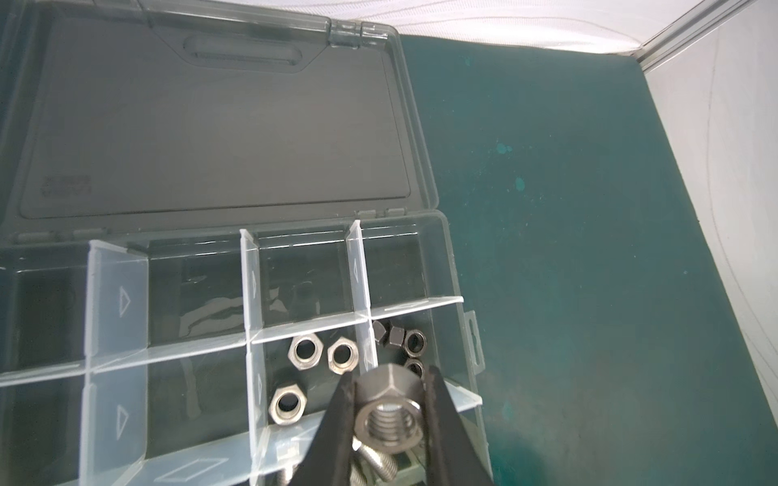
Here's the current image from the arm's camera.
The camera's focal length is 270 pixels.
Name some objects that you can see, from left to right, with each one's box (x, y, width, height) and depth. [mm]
- clear plastic organizer box: [0, 0, 489, 486]; 215 mm
- small black nut: [372, 320, 17, 25]; 215 mm
- small black nut: [386, 322, 19, 27]; 214 mm
- small black nut: [403, 329, 24, 29]; 232 mm
- small black nut: [403, 358, 22, 21]; 224 mm

